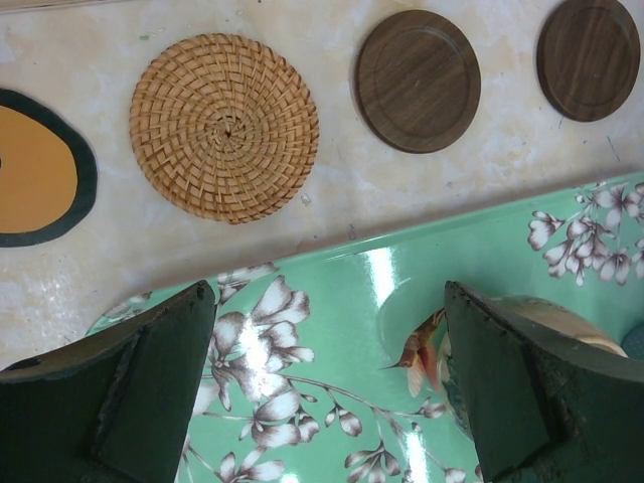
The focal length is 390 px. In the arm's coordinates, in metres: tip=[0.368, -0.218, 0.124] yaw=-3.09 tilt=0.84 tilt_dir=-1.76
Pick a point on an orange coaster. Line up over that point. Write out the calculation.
Orange coaster: at (29, 166)
Where the gripper would land: (294, 264)
Offset right in the image ≈ -0.141 m
Offset up in the image ≈ 0.057 m
Image right, in the arm's axes = (cos(yaw), sin(yaw)) = (cos(-3.09), sin(-3.09)) = (-0.999, -0.052)
Image up, in the arm's axes = (-sin(yaw), cos(yaw)) = (0.052, -0.999)
Move = offset right × image right + offset up × image up = -0.141 × (-0.999, -0.052) + 0.057 × (0.052, -0.999) = (0.144, -0.050) m
Target = tip + move = (0.368, -0.218) + (0.144, -0.050) = (0.512, -0.268) m
Length of the move = √(0.144² + (-0.050)²) = 0.152 m
Lined up to begin with (within 0.02 m)? 0.152 ≥ 0.02, so no
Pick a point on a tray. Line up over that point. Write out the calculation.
Tray: at (342, 312)
Where the gripper would land: (294, 264)
Offset right in the image ≈ 0.033 m
Offset up in the image ≈ -0.035 m
Image right, in the arm's axes = (cos(yaw), sin(yaw)) = (cos(-3.09), sin(-3.09)) = (-0.999, -0.052)
Image up, in the arm's axes = (-sin(yaw), cos(yaw)) = (0.052, -0.999)
Move = offset right × image right + offset up × image up = 0.033 × (-0.999, -0.052) + (-0.035) × (0.052, -0.999) = (-0.035, 0.033) m
Target = tip + move = (0.368, -0.218) + (-0.035, 0.033) = (0.333, -0.185) m
Length of the move = √((-0.035)² + 0.033²) = 0.048 m
Lined up to begin with (within 0.02 m)? 0.048 ≥ 0.02, so no
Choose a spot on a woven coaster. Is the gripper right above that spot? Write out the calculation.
Woven coaster: at (223, 127)
Where the gripper would land: (294, 264)
Offset right in the image ≈ -0.040 m
Offset up in the image ≈ 0.081 m
Image right, in the arm's axes = (cos(yaw), sin(yaw)) = (cos(-3.09), sin(-3.09)) = (-0.999, -0.052)
Image up, in the arm's axes = (-sin(yaw), cos(yaw)) = (0.052, -0.999)
Move = offset right × image right + offset up × image up = -0.040 × (-0.999, -0.052) + 0.081 × (0.052, -0.999) = (0.044, -0.079) m
Target = tip + move = (0.368, -0.218) + (0.044, -0.079) = (0.412, -0.297) m
Length of the move = √(0.044² + (-0.079)²) = 0.090 m
Lined up (within 0.02 m)? 0.090 ≥ 0.02, so no
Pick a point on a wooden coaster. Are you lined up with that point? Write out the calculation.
Wooden coaster: at (418, 66)
Where the gripper would land: (294, 264)
Offset right in the image ≈ 0.083 m
Offset up in the image ≈ 0.125 m
Image right, in the arm's axes = (cos(yaw), sin(yaw)) = (cos(-3.09), sin(-3.09)) = (-0.999, -0.052)
Image up, in the arm's axes = (-sin(yaw), cos(yaw)) = (0.052, -0.999)
Move = offset right × image right + offset up × image up = 0.083 × (-0.999, -0.052) + 0.125 × (0.052, -0.999) = (-0.076, -0.129) m
Target = tip + move = (0.368, -0.218) + (-0.076, -0.129) = (0.292, -0.347) m
Length of the move = √((-0.076)² + (-0.129)²) = 0.150 m
Lined up (within 0.02 m)? 0.150 ≥ 0.02, so no
